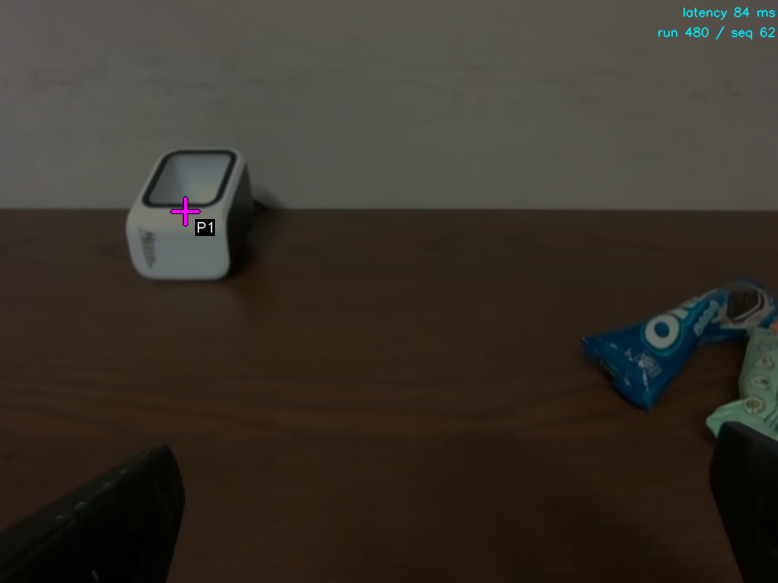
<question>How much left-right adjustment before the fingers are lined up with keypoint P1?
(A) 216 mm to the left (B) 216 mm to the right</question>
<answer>A</answer>
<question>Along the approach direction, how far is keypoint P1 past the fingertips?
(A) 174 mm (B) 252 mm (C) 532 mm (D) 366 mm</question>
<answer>D</answer>
